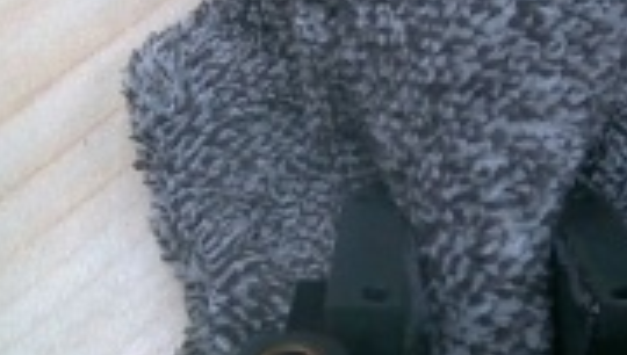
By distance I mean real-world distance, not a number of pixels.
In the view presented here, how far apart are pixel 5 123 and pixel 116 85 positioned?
0.77 inches

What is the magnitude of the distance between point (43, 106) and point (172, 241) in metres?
0.051

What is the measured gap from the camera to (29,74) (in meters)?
0.140

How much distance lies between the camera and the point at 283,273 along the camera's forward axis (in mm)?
91

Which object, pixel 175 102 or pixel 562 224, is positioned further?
pixel 175 102

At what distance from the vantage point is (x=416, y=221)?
0.257 feet

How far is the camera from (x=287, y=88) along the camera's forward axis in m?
0.097

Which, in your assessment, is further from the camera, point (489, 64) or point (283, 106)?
point (283, 106)

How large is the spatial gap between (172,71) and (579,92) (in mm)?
55

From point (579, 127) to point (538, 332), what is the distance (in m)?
0.022

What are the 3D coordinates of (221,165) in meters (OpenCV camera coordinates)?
(-0.011, -0.002, 0.099)

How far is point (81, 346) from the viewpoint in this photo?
122 millimetres

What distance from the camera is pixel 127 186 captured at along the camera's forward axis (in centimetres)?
13.2

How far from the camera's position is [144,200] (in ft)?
0.432

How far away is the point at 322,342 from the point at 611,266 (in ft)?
0.095

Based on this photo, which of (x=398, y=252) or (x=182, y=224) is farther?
(x=182, y=224)

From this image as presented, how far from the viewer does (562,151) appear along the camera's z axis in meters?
0.076

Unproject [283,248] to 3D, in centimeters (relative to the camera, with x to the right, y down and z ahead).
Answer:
(-0.3, 0.9, 9.2)

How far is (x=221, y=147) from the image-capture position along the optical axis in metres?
0.099

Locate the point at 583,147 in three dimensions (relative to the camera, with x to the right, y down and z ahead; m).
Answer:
(0.029, -0.003, 0.078)
